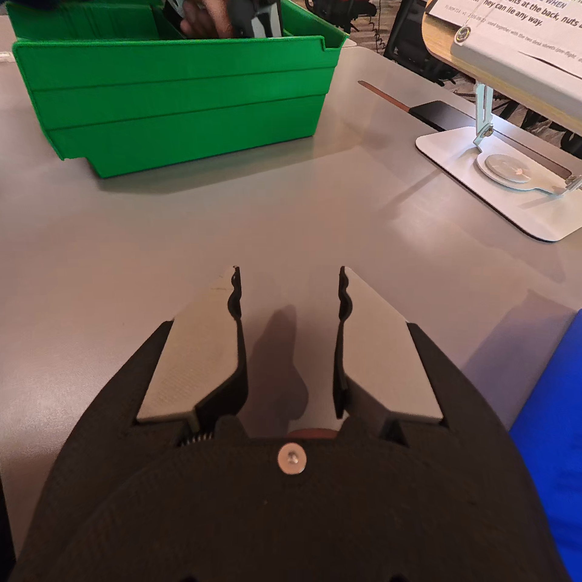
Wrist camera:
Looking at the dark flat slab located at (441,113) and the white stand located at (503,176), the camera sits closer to the white stand.
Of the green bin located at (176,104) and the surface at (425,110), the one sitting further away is the surface at (425,110).
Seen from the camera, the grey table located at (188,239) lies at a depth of 22.0 centimetres.
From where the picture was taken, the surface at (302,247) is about 23.2 centimetres away.
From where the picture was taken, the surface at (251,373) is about 16.7 centimetres away.
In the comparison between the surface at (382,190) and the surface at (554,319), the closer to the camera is the surface at (554,319).
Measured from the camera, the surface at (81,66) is 17.2 centimetres away.
